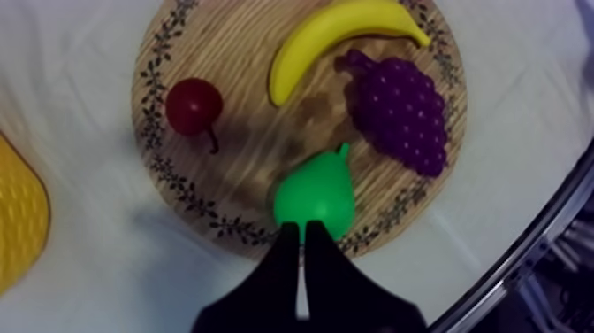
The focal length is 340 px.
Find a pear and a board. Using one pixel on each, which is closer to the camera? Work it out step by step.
Pear: pixel (316, 197), depth ≈ 28.3 cm
Board: pixel (247, 133), depth ≈ 32.9 cm
Comparison: 28.3 < 32.9
Closer: pear
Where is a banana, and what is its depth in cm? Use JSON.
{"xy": [340, 35], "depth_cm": 29.0}
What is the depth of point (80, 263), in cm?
34.2
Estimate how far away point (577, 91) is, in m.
0.335
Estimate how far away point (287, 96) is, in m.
0.302
